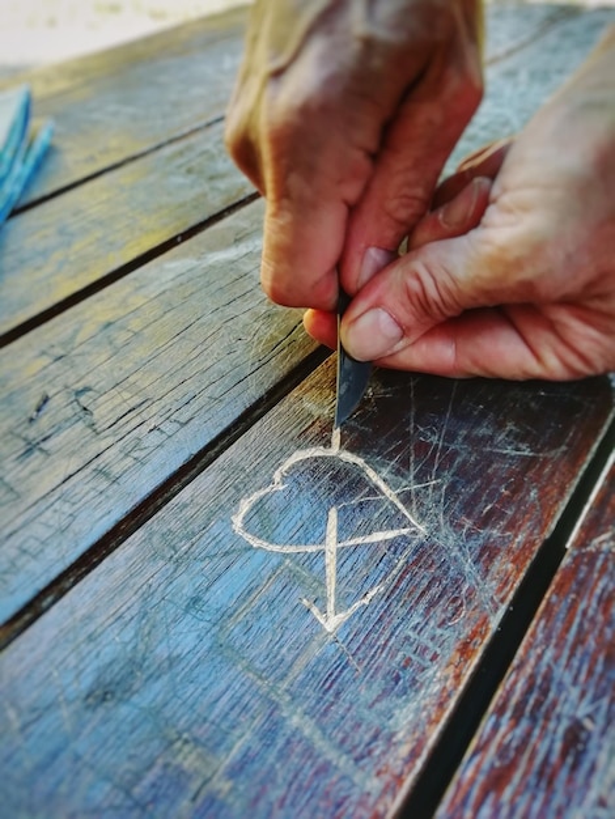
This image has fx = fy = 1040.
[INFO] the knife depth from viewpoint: 11 inches
